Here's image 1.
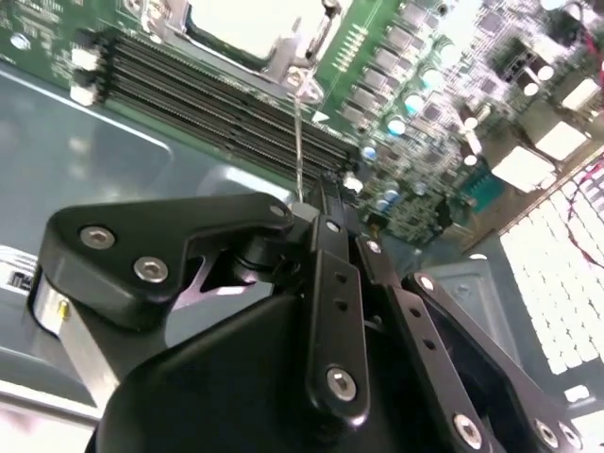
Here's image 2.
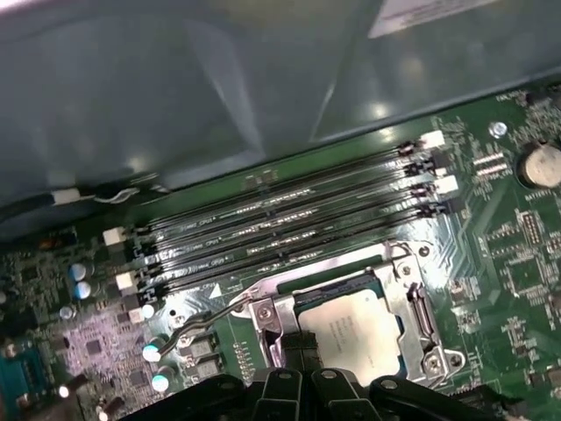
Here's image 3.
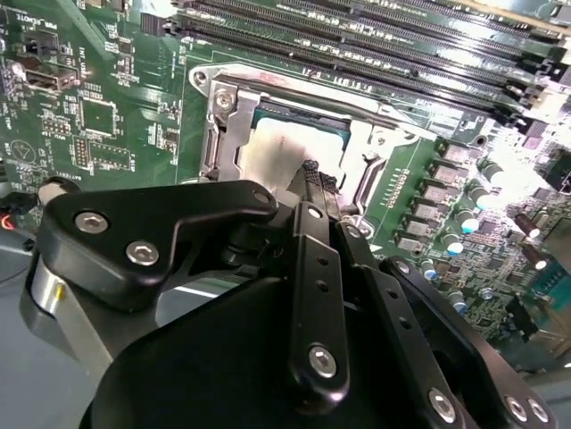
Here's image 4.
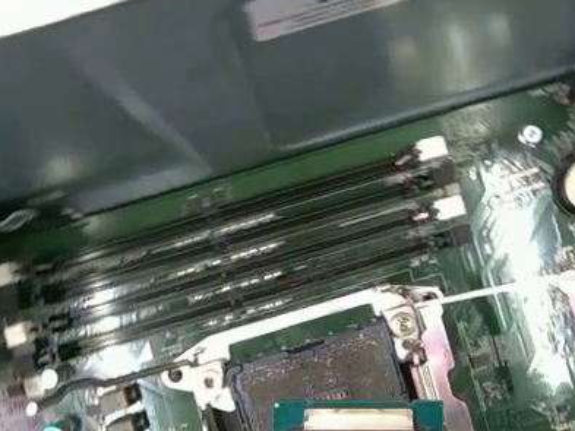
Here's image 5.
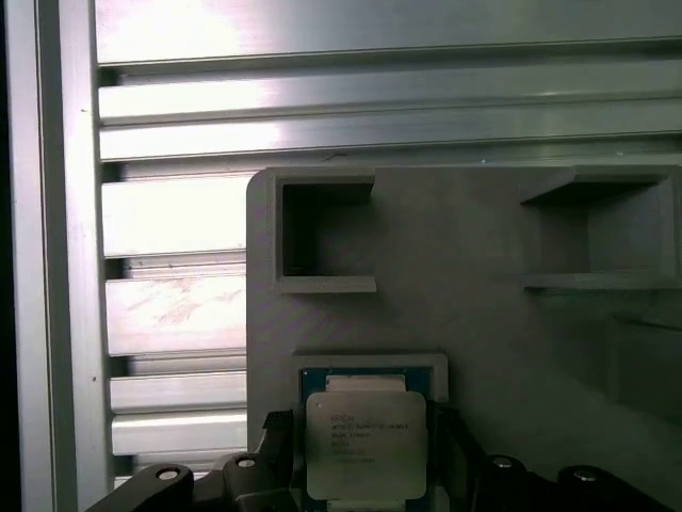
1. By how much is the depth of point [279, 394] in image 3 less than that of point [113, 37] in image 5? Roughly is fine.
4 inches
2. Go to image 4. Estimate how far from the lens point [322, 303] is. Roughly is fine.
8 inches
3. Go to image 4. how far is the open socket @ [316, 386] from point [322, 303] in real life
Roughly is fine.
1 inch
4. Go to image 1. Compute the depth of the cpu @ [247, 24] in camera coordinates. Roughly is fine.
7 inches
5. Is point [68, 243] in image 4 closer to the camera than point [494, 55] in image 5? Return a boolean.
False
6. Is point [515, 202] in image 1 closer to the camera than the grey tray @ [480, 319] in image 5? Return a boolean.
False
